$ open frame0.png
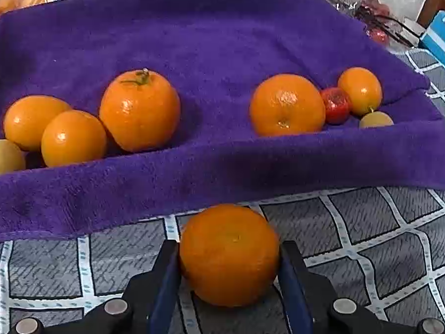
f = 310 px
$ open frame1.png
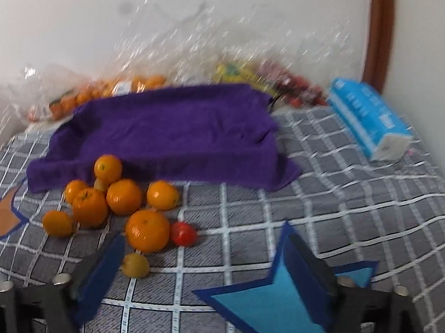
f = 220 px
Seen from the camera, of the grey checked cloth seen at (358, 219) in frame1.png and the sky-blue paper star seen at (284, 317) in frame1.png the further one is the grey checked cloth.
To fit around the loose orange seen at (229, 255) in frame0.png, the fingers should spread 1.5 in.
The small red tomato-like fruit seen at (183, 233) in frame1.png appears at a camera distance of 7.7 in.
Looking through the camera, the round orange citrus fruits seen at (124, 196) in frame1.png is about 8.7 in away.
